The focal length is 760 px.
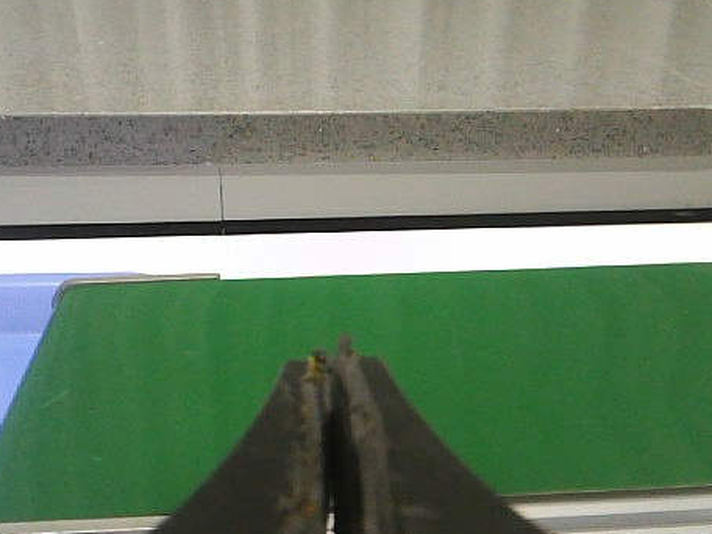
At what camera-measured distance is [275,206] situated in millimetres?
569

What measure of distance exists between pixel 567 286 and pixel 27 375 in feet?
0.81

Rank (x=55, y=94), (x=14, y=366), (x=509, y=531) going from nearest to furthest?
(x=509, y=531), (x=14, y=366), (x=55, y=94)

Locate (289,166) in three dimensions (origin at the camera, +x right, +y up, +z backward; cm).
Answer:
(-4.8, 7.2, -54.5)

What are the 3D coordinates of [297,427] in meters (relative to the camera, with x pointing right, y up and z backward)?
(-0.008, -0.020, -0.099)

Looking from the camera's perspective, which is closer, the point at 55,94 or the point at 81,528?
the point at 81,528

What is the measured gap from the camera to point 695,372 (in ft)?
1.04

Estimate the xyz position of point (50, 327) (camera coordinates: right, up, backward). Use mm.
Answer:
(-135, -27, -337)

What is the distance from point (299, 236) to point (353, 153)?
0.07 meters

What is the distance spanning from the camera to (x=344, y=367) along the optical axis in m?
0.12

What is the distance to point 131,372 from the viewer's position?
1.022ft

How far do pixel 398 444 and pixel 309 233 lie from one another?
479 millimetres

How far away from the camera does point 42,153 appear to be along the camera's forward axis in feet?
1.71

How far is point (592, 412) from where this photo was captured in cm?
29.4

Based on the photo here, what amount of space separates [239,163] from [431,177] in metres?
0.14

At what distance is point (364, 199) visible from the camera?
0.57 m

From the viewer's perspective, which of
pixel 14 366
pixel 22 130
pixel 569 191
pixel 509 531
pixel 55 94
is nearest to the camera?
pixel 509 531

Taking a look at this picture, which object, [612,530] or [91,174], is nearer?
[612,530]

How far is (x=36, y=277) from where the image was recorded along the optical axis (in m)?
0.45

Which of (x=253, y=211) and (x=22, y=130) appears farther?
(x=253, y=211)

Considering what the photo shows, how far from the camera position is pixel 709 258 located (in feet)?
1.77

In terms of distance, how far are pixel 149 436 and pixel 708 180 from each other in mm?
488

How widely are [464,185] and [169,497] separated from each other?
37.9 centimetres
